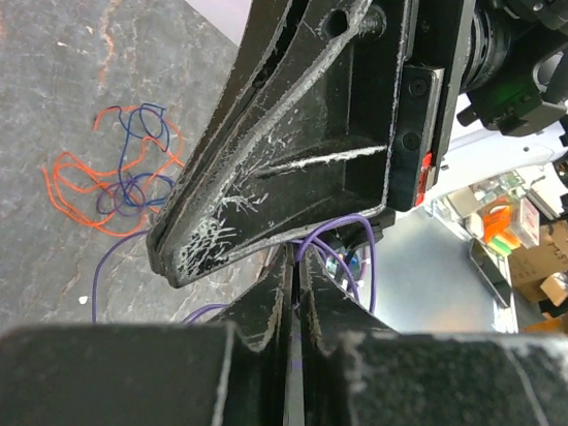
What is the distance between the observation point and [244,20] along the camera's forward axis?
65.4 cm

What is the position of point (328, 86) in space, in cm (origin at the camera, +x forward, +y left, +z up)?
(12.9, -1.5, 4.1)

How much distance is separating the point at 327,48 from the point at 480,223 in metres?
0.89

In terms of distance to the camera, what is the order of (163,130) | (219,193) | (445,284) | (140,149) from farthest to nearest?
(445,284) > (163,130) > (140,149) > (219,193)

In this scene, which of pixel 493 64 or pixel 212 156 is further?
pixel 493 64

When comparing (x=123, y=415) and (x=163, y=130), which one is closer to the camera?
(x=123, y=415)

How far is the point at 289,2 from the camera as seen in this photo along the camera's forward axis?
0.12m

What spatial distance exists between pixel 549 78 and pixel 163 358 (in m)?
0.26

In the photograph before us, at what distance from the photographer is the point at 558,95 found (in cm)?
21.7

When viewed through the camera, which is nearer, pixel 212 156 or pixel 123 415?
pixel 123 415

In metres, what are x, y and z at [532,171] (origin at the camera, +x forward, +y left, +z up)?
(0.720, -0.458, 0.077)

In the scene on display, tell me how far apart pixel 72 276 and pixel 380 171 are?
31.4 cm

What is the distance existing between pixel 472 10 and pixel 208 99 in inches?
18.39

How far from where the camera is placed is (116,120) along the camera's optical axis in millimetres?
452

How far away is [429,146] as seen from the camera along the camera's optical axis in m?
0.14

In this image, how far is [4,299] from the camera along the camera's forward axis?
323mm

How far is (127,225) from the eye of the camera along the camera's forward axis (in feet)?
1.34

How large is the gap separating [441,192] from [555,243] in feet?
8.08

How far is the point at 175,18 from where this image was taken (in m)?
0.58

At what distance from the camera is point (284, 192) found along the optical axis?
5.11 inches

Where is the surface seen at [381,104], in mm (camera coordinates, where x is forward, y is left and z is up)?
(133, -33, 36)

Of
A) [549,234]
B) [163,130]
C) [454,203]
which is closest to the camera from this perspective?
[163,130]

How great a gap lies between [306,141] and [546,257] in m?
2.84
